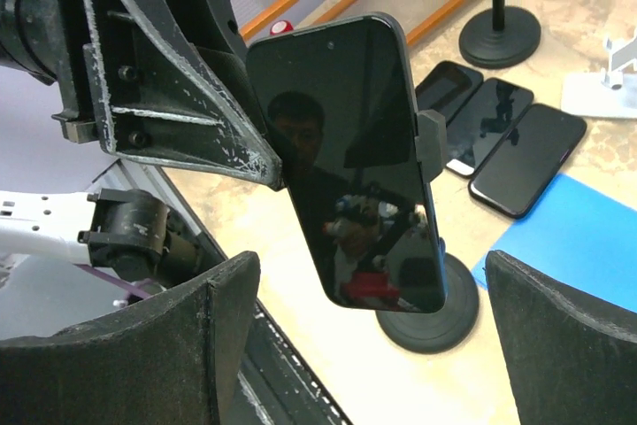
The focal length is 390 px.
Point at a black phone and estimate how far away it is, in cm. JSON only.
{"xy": [328, 71], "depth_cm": 15.3}
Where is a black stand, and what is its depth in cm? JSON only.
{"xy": [500, 35], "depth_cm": 53.3}
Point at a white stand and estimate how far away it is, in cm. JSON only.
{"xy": [615, 97], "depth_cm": 45.2}
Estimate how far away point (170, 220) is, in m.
0.555
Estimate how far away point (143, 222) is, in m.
0.412
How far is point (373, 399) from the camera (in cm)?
39.1
